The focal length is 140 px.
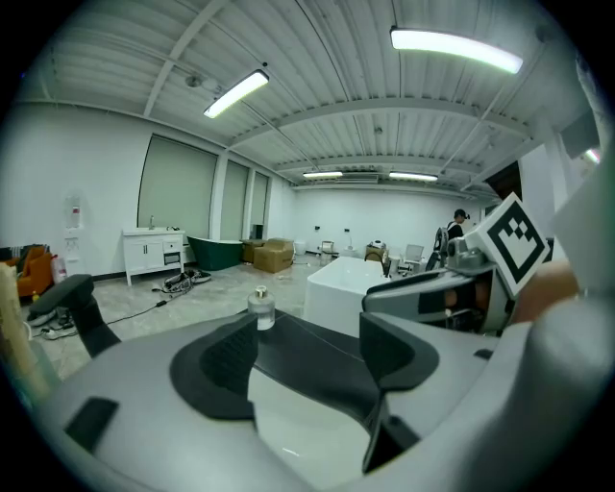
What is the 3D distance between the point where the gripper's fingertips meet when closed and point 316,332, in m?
0.25

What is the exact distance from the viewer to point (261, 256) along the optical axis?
2.76 m

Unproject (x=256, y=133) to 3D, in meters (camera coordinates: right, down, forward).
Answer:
(-0.907, -1.995, 2.119)

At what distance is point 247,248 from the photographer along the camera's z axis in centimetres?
299.8

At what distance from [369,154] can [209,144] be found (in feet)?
10.96

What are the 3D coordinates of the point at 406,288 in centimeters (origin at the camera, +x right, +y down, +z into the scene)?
(9.5, 4.2, 11.9)

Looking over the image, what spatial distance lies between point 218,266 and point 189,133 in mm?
2520

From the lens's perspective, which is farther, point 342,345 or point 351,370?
point 342,345

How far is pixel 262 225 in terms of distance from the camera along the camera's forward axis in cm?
413.7

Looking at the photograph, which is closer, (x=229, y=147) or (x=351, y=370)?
(x=351, y=370)

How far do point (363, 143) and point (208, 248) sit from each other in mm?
3381

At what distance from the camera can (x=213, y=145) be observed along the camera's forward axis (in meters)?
2.34

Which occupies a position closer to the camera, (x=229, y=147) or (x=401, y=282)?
(x=401, y=282)

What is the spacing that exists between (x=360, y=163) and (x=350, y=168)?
0.73m

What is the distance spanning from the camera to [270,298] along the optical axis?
306 mm

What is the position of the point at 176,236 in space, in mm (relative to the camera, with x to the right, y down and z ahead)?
(-2011, -123, 1779)

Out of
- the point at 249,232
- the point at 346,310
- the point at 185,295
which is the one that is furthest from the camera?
the point at 249,232

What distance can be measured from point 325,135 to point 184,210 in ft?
9.76

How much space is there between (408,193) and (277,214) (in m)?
3.97

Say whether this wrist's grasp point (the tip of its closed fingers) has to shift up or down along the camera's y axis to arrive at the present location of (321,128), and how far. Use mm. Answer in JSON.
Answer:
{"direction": "up", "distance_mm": 2045}

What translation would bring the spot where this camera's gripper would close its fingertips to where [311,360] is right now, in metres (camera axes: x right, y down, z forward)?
(0.001, 0.163, 0.117)

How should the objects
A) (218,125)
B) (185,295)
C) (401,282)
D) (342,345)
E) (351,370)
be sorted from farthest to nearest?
1. (218,125)
2. (185,295)
3. (342,345)
4. (351,370)
5. (401,282)

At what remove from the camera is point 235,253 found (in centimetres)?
281.0

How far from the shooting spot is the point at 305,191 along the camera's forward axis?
15.934 feet

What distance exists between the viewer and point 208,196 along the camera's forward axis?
259.4 centimetres

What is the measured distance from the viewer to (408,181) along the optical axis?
3410mm

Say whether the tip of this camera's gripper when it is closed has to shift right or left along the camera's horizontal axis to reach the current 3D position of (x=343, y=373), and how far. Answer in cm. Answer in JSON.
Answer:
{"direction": "right", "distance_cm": 5.6}
